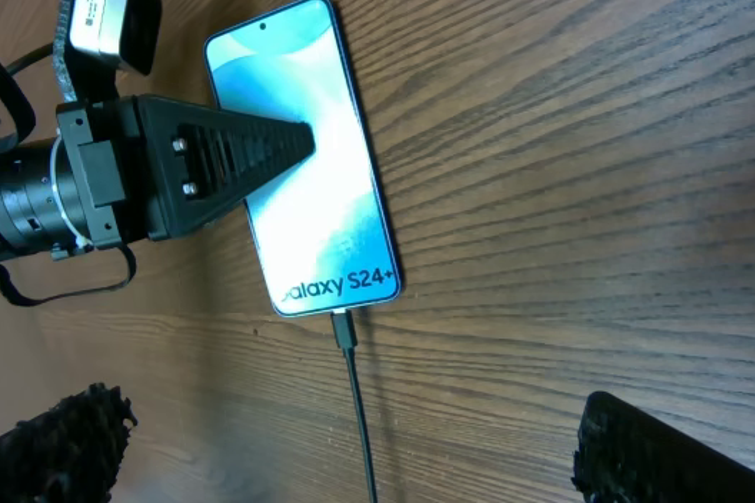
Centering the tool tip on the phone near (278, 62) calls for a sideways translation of 43 millimeters left.
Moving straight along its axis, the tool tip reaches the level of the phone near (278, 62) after 188 millimeters.
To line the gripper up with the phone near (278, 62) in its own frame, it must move 57 millimeters up.
